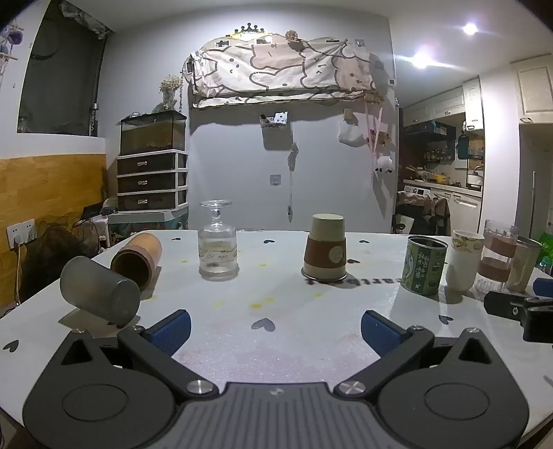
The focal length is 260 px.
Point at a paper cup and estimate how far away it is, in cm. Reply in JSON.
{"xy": [325, 248], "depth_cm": 41.6}
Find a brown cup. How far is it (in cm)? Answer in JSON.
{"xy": [137, 261], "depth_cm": 38.4}
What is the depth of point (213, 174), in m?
1.274
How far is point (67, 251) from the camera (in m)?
0.673
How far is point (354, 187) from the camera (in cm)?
127.7
